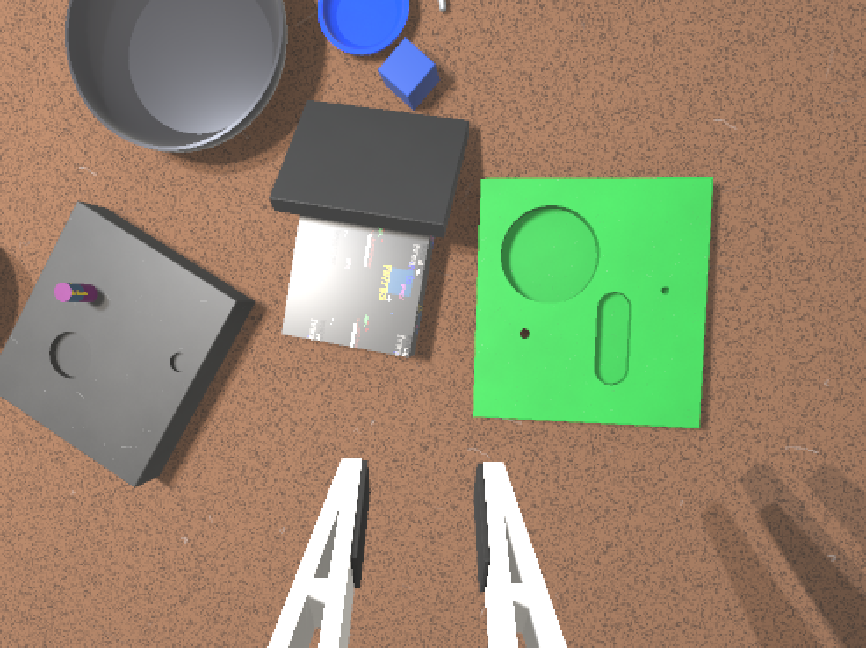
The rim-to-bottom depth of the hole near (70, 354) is 0.5 cm.
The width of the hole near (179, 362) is 1.2 cm.
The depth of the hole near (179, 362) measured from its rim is 0.3 cm.
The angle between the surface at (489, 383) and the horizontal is 0 deg.
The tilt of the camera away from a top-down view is 7 deg.
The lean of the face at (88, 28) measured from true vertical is 22 deg.
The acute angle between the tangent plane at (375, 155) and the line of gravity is 63 deg.
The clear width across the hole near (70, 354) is 2.8 cm.
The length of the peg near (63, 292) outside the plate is 2.1 cm.
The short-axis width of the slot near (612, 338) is 1.8 cm.
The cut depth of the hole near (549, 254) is 1.0 cm.
